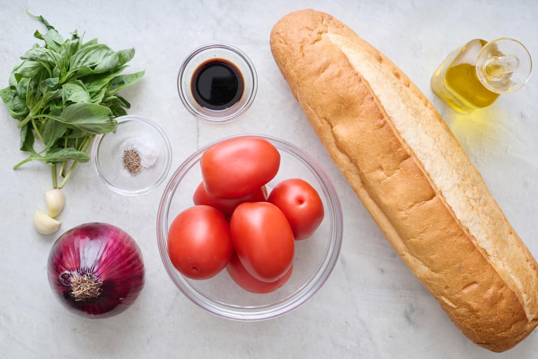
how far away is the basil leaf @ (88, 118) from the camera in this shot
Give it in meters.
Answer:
Approximately 0.502 meters.
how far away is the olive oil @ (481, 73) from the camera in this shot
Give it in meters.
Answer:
Approximately 0.512 meters.
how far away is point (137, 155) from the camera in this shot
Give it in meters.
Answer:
Approximately 0.559 meters.
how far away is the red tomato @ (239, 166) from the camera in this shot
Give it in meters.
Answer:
Approximately 0.446 meters.
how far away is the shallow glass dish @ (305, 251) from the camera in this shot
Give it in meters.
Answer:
Approximately 0.528 meters.
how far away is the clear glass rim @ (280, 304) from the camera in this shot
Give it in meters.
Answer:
Approximately 0.517 meters.
